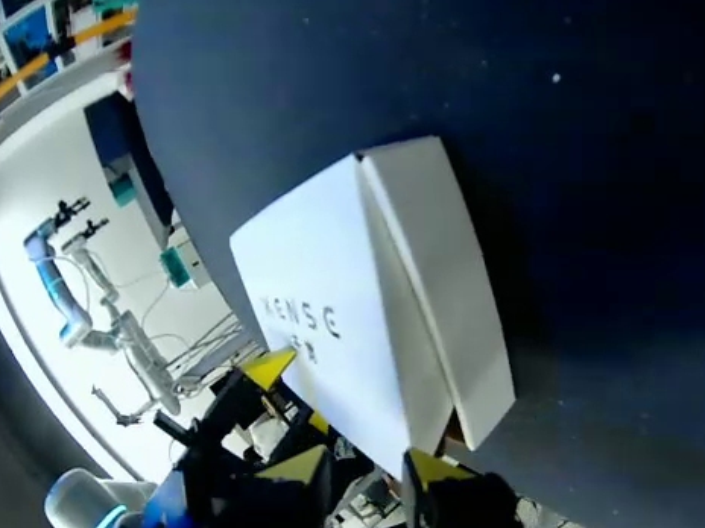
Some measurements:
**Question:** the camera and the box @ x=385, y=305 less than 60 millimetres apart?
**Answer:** No

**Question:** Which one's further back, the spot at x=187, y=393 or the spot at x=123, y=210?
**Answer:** The spot at x=123, y=210

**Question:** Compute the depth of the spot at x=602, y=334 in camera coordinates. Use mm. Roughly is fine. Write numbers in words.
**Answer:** Ninety-three millimetres

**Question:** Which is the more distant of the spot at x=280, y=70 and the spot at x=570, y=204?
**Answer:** The spot at x=280, y=70

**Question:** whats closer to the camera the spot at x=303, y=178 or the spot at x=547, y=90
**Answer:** The spot at x=547, y=90

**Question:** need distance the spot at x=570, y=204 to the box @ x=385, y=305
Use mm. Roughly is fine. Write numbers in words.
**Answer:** Seventy-four millimetres

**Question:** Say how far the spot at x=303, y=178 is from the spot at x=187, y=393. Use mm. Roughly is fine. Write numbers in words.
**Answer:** One thousand seven hundred ninety-five millimetres

